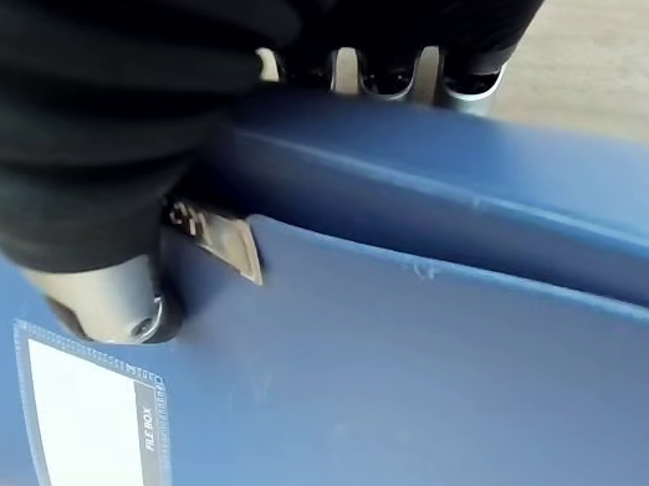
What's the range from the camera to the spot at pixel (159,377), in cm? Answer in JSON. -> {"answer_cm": 11.3}
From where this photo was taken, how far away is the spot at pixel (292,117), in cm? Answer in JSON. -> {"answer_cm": 8.1}
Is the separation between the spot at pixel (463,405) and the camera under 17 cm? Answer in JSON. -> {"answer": true}
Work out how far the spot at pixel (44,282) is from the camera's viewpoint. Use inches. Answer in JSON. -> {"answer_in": 3.1}
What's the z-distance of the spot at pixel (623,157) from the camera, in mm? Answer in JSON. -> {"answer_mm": 89}
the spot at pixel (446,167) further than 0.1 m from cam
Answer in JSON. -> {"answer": false}
